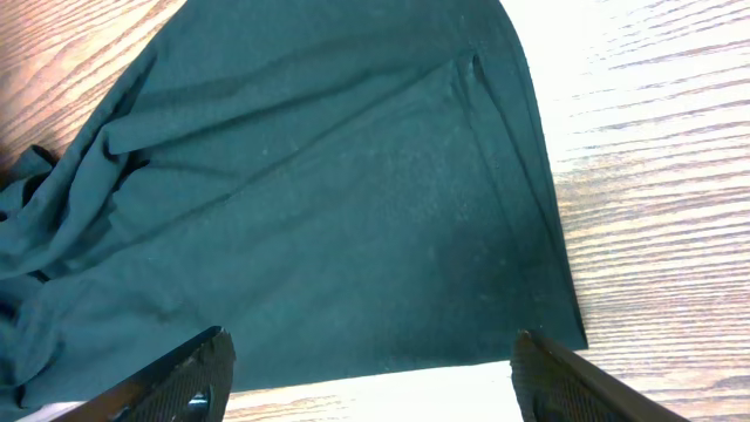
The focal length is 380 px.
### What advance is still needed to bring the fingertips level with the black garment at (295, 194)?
16.4 centimeters ahead.

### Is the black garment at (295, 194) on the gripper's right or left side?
The answer is left.

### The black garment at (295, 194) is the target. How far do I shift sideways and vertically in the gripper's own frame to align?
Move the gripper 5.2 centimeters left and 2.5 centimeters down.

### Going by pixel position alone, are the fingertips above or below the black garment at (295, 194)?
The fingertips appear below the black garment at (295, 194) in the 2D image.

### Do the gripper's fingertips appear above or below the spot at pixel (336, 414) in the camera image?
In the camera image, the gripper's fingertips are above the spot at pixel (336, 414).

